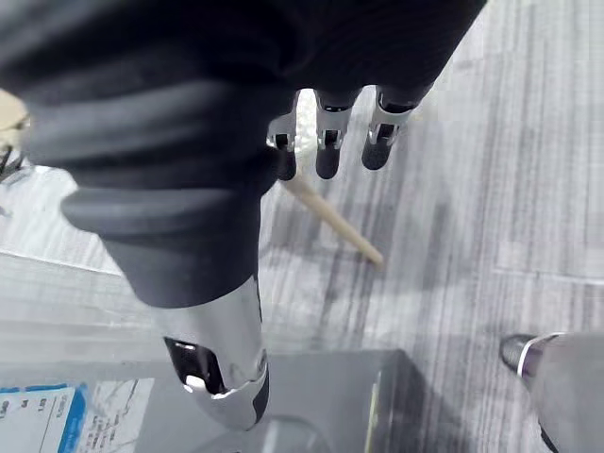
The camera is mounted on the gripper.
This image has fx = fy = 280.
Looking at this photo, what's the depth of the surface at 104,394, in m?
0.137m
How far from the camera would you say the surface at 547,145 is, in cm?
53.0cm
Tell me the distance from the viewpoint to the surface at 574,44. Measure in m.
0.551m
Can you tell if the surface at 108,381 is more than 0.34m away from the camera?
no
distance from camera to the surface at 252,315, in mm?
65mm
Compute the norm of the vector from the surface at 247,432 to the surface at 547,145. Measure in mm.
675mm
